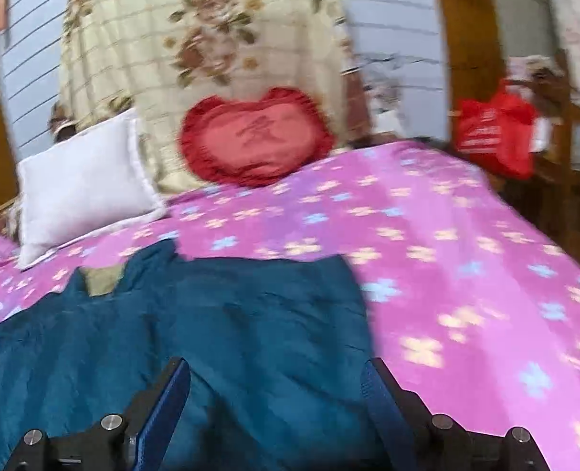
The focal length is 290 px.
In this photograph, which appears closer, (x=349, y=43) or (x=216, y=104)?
(x=349, y=43)

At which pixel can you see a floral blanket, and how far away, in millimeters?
(211, 43), 751 millimeters

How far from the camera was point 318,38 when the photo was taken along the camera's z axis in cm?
73.3

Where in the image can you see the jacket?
(173, 329)

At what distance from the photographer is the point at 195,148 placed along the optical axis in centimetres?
84.3

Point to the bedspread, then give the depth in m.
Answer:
(483, 306), 0.273 m

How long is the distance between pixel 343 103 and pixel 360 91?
0.070 meters

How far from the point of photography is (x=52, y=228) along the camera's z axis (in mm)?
555

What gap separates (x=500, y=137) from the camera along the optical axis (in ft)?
2.464

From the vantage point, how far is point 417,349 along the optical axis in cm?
23.8

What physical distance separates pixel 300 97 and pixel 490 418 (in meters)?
0.956

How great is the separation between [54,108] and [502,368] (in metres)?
1.185

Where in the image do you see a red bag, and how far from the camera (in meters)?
(498, 134), 0.767 meters

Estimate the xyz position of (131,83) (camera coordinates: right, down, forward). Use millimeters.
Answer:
(-469, -500, 734)

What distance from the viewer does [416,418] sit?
0.066 metres

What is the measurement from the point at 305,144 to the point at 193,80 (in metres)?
0.410

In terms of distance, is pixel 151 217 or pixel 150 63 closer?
pixel 151 217

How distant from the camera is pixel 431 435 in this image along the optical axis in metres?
0.060

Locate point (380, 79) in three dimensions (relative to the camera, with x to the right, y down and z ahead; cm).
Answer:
(33.3, -58.3, 93.8)

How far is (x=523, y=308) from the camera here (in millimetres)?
259

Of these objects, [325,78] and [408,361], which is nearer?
[408,361]
